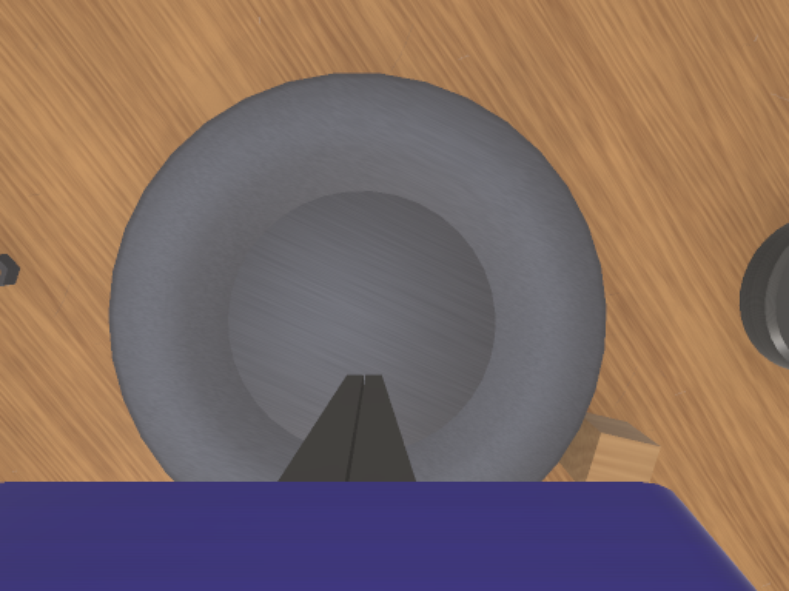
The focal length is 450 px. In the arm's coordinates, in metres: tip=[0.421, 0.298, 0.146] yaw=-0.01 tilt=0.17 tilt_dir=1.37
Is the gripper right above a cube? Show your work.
Cube: at (609, 451)
Where the gripper would land: (370, 331)
Error right in the image ≈ 0.120 m
Error up in the image ≈ -0.057 m
Image right, in the arm's axes = (cos(yaw), sin(yaw)) = (cos(-0.01), sin(-0.01)) = (1.000, -0.010)
Image up, in the arm's axes = (-sin(yaw), cos(yaw)) = (0.010, 1.000)
Move = error right · image right + error up · image up = 0.120 · (1.000, -0.010) + (-0.057) · (0.010, 1.000) = (0.119, -0.058) m
Goal = tip + move = (0.421, 0.298) + (0.119, -0.058) = (0.540, 0.240) m
Length of the move = √(0.119² + (-0.058)²) = 0.132 m
Lined up (within 0.02 m)? 0.132 ≥ 0.02, so no
